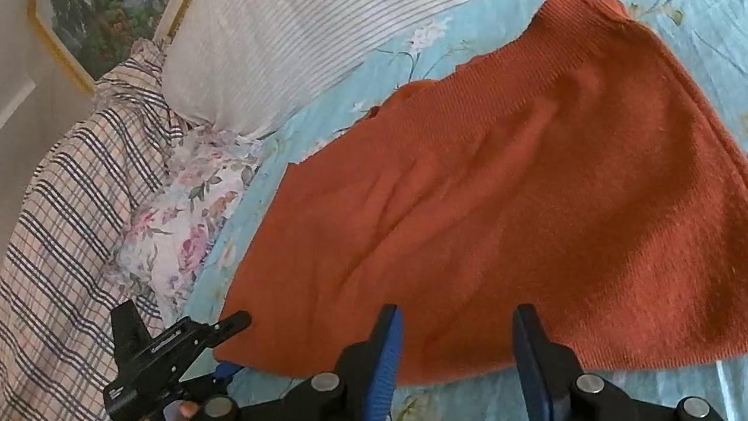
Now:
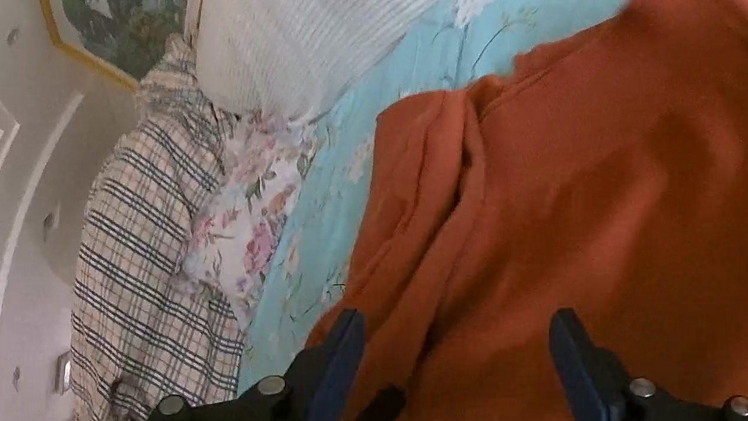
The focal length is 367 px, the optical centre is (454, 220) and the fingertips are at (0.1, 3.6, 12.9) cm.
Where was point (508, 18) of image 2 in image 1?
[452, 47]
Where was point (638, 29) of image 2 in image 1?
[543, 32]
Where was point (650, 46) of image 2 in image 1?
[550, 40]
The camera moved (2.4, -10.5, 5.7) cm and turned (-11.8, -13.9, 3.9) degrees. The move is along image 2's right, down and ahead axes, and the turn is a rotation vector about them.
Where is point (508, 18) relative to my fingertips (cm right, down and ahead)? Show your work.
Match in image 1: (452, 47)
Lens distortion: significant, but it mostly cancels in the depth
Without the rotation = (452, 47) rotated by (11.8, 13.9, -3.9) degrees = (532, -66)
Shift in y = -66 − 18 = -84 px
Pixels from centre = -66 − 220 = -286 px
Depth = (focal length × move down − pixels from centre × move ahead) ÷ shift = (367 × (-10.5) − (-286) × 5.7) ÷ (-84) = (-3853.5 − (-1630.2)) ÷ (-84) = -2223.3 ÷ (-84) = 26.5 cm
Right of the camera ≈ 4.4 cm
Down from the camera ≈ -16.6 cm
Offset = (right, down, depth) − fingertips = (4.4, -16.6, 26.5) − (0.1, 3.6, 12.9) = (4.3, -20.2, 13.6) cm
Would the fingertips close on that exact spot? no
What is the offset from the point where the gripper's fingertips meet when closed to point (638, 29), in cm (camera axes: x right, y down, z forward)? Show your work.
Match in image 1: (543, 32)
Lens distortion: significant, but it mostly cancels in the depth
Without the rotation = (543, 32) rotated by (11.8, 13.9, -3.9) degrees = (649, -115)
Shift in y = -115 − 29 = -144 px
Pixels from centre = -115 − 220 = -335 px
Depth = (focal length × move down − pixels from centre × move ahead) ÷ shift = (367 × (-10.5) − (-335) × 5.7) ÷ (-144) = (-3853.5 − (-1909.5)) ÷ (-144) = -1944 ÷ (-144) = 13.5 cm
Right of the camera ≈ 8.3 cm
Down from the camera ≈ -8.7 cm
Offset = (right, down, depth) − fingertips = (8.3, -8.7, 13.5) − (0.1, 3.6, 12.9) = (8.2, -12.3, 0.6) cm
Would the fingertips close on that exact spot? no
